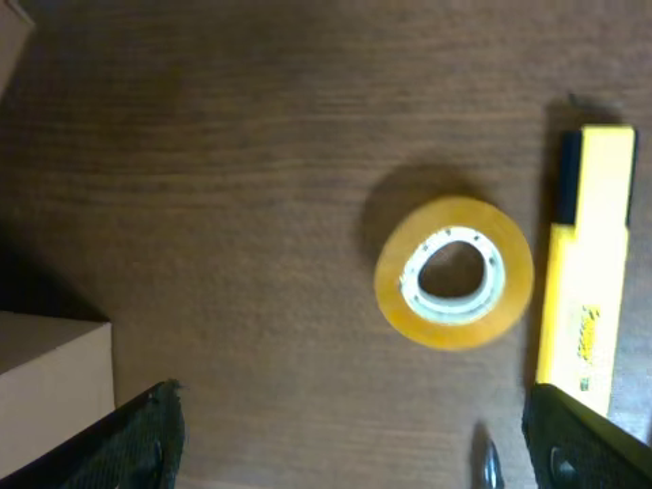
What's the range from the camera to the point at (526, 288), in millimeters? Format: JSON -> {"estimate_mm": 152}
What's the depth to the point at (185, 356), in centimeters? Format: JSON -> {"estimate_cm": 20.8}
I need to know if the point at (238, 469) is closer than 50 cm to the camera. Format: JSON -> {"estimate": true}
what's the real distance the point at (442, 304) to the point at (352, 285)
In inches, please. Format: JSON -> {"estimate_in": 1.6}
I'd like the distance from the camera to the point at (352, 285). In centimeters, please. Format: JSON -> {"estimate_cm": 18.4}
